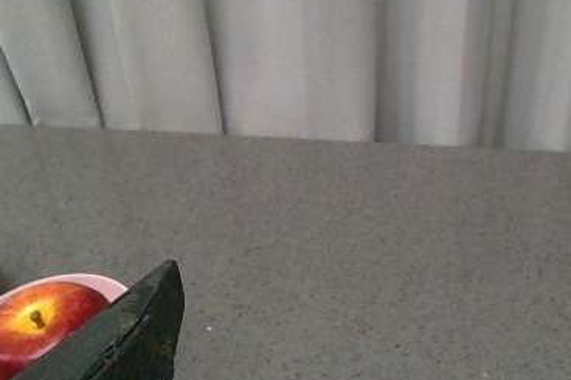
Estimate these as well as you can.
What depth does the camera see the apple at 30,326 at? (Unit: mm) Roughly is fine. Answer: 344 mm
Does the apple at 30,326 lie left or right of the jaws? Answer: left
Using the camera on my hand, how far up or down is the apple at 30,326 from where I point? (Unit: mm) Roughly is fine. Answer: down: 194 mm
